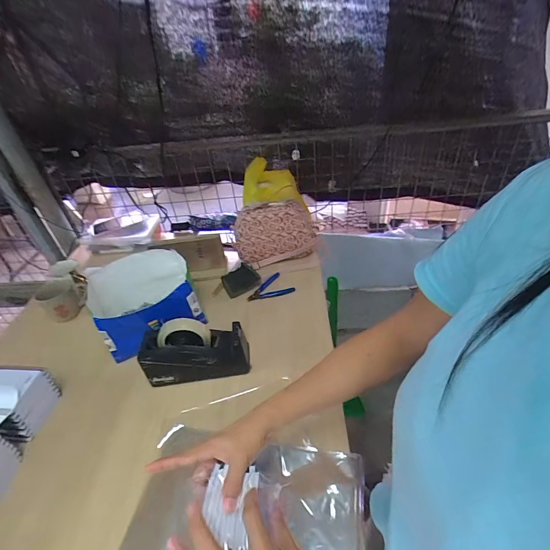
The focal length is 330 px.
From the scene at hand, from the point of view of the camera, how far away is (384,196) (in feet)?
3.985

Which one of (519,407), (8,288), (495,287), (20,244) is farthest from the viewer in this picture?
(8,288)

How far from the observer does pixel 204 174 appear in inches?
46.21

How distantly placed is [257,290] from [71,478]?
0.548 meters

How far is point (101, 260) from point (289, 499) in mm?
1004

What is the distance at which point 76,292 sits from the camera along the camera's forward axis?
89.9 cm

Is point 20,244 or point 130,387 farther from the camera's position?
point 20,244

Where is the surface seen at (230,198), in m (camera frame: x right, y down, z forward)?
(-0.168, -0.289, 1.223)

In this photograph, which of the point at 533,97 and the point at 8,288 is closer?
the point at 533,97

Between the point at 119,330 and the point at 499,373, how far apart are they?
2.216ft

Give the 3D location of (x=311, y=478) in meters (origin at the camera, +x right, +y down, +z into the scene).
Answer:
(0.058, 0.321, 0.514)

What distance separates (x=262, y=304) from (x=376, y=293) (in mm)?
777

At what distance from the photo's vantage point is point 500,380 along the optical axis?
0.611 feet

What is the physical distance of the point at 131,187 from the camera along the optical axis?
117.9 centimetres

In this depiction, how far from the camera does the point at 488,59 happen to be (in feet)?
3.267

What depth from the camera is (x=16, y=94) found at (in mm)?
895

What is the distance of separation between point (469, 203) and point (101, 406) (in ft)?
4.296

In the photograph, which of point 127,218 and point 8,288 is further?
point 8,288

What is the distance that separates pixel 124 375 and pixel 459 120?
4.042 feet

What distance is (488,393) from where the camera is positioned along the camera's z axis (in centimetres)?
18.7

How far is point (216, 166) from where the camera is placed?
3.762 ft

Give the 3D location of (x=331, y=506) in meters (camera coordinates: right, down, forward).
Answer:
(0.083, 0.341, 0.479)

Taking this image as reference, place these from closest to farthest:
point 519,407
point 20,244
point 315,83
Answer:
point 519,407 → point 315,83 → point 20,244
